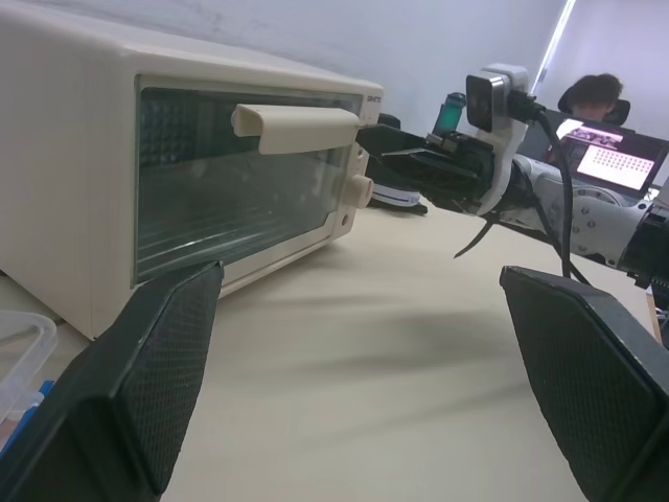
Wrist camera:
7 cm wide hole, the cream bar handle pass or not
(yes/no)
Yes
